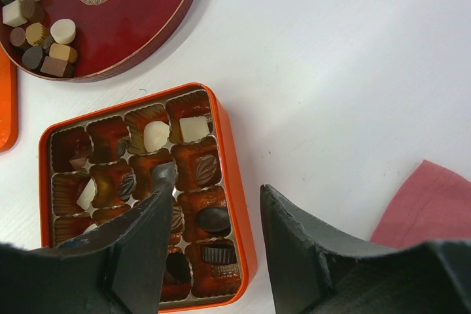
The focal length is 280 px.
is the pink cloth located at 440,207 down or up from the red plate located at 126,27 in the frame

down

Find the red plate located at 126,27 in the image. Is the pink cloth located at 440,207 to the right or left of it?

right

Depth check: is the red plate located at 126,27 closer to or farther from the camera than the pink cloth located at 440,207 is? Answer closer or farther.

farther

